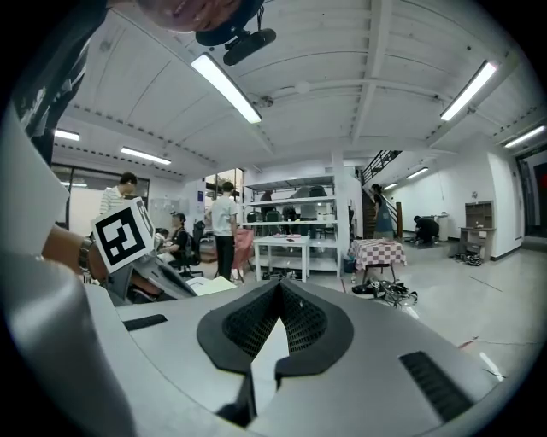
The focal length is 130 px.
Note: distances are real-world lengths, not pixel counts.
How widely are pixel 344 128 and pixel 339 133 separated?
180mm

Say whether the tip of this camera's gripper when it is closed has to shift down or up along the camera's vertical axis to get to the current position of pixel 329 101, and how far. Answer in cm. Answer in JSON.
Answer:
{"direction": "up", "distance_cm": 184.9}

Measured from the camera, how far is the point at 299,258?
277.9cm

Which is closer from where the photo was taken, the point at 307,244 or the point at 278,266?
the point at 307,244

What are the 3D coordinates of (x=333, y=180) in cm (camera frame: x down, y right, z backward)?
(-74.6, 104.6, -237.9)

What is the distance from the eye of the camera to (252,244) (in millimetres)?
2497

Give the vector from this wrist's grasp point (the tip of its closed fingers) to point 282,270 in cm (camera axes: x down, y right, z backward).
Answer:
(89.4, 4.3, -211.3)

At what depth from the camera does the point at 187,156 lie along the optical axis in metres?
2.641

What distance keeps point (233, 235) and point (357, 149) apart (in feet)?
9.884

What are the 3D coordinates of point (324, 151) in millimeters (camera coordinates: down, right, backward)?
(-1501, 981, -2620)

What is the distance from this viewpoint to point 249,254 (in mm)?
2447

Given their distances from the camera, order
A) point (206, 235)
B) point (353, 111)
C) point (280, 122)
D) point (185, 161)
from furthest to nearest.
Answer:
point (206, 235) → point (185, 161) → point (280, 122) → point (353, 111)

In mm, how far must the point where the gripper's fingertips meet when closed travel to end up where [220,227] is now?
1848

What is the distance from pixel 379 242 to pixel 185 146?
4.354 m

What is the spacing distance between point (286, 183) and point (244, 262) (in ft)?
5.811

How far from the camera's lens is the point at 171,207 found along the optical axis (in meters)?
3.480

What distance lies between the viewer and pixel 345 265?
220.9 cm

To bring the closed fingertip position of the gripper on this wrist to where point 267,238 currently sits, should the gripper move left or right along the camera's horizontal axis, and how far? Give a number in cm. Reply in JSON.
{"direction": "left", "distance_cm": 20.5}

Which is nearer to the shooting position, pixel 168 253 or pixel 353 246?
pixel 168 253

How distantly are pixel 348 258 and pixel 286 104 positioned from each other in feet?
9.343

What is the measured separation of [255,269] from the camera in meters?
2.576

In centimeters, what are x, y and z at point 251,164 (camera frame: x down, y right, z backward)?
(-143.6, -76.1, -322.3)

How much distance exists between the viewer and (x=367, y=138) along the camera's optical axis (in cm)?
223.6

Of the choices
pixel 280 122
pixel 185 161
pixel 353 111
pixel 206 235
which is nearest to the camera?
pixel 353 111

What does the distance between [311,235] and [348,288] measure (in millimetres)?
1501

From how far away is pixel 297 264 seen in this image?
2443mm
